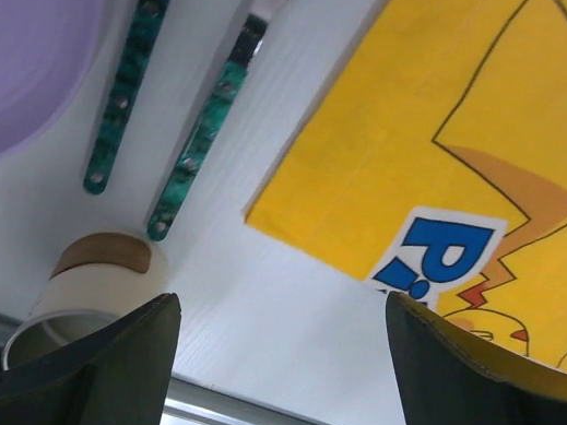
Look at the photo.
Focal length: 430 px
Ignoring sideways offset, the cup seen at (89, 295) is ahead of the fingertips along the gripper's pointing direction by 0.031 m.
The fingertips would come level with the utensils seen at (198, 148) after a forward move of 0.107 m.
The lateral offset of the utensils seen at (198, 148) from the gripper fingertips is 0.045 m left.
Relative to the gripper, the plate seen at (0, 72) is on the left.
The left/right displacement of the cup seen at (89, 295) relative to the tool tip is 0.092 m left.
